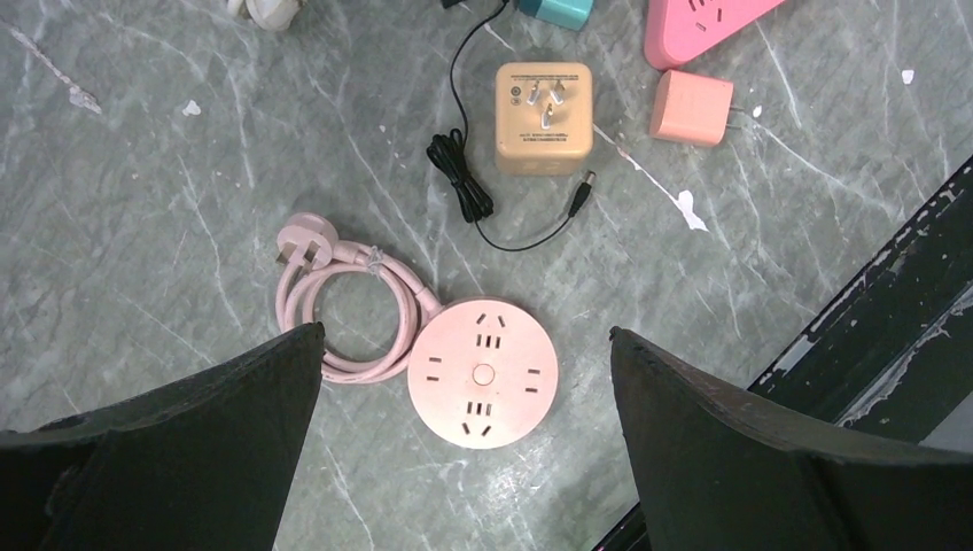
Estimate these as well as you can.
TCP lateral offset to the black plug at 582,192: right by 2.8 in
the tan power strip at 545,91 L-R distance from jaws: right by 1.6 in
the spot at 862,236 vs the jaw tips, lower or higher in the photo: higher
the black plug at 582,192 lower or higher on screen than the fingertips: higher
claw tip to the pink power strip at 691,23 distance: 10.9 in
